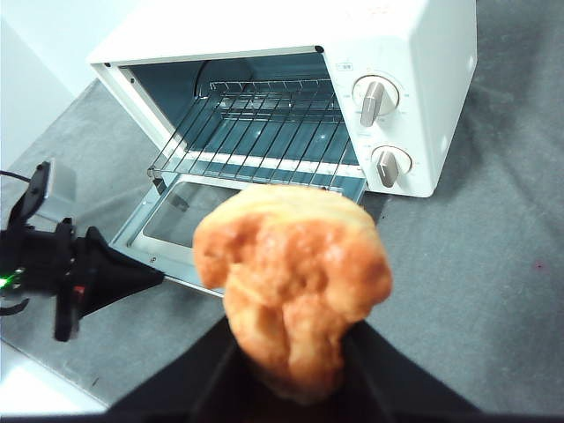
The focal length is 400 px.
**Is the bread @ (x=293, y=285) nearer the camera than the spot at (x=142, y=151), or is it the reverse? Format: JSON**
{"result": "bread @ (x=293, y=285)"}

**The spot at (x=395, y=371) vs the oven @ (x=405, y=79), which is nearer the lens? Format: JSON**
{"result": "spot at (x=395, y=371)"}

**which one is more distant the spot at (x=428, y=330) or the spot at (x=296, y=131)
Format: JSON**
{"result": "spot at (x=296, y=131)"}

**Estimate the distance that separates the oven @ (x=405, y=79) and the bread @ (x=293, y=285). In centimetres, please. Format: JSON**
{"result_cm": 24.2}

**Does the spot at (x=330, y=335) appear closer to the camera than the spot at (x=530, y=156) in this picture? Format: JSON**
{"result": true}

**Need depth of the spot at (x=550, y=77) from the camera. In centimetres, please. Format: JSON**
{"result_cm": 45.1}

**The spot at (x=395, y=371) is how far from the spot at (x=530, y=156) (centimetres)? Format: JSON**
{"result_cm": 40.2}

